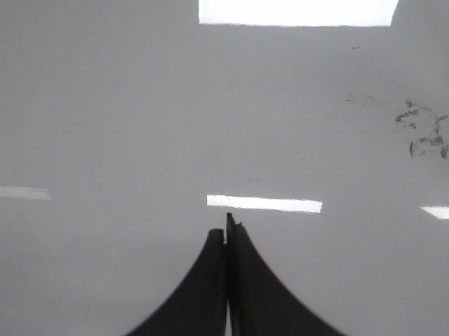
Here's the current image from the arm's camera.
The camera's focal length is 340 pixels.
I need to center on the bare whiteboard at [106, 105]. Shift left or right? left
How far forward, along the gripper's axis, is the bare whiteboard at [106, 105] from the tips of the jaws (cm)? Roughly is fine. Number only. 26
